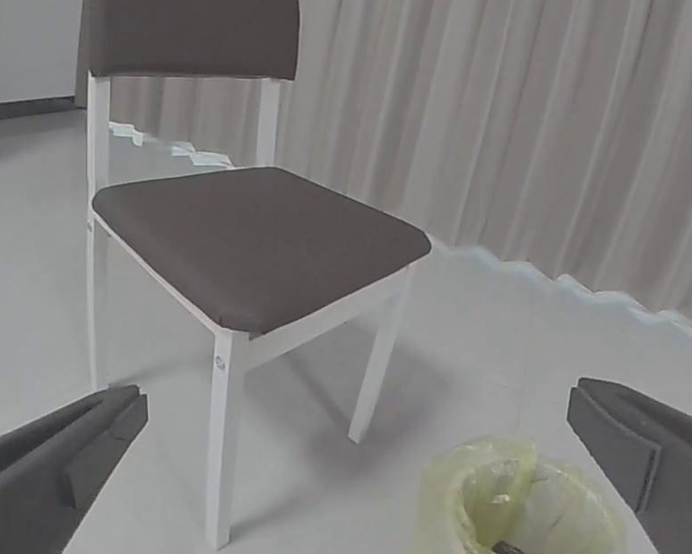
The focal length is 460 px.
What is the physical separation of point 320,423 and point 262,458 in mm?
144

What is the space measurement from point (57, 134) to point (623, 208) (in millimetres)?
2508

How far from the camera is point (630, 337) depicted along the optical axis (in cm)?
142.1

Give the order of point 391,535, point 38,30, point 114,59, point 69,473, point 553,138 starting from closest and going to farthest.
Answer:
point 69,473 → point 114,59 → point 391,535 → point 553,138 → point 38,30

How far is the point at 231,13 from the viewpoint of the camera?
63.7 centimetres

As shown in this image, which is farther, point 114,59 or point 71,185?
point 71,185

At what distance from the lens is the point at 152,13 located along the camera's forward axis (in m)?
0.543

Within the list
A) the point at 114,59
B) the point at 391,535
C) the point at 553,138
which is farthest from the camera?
the point at 553,138

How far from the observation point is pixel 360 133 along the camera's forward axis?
1.765 metres

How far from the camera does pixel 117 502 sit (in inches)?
26.51

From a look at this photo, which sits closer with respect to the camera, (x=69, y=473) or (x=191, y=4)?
(x=69, y=473)

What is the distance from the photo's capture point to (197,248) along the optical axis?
20.24 inches

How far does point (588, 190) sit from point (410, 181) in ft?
2.135

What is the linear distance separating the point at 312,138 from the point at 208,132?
0.541 meters

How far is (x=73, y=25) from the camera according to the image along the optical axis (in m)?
2.074

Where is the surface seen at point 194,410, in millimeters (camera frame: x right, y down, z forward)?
(-285, 262, 879)

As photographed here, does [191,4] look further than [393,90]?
No

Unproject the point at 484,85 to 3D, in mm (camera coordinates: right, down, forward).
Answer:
(492, -652, 1490)

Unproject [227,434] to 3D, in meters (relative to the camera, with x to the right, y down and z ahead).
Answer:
(-0.135, 0.186, 0.537)

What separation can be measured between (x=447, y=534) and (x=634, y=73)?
4.909 ft

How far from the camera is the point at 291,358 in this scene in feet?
3.535

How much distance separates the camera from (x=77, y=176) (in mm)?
1646

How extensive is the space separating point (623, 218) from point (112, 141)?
7.555 ft
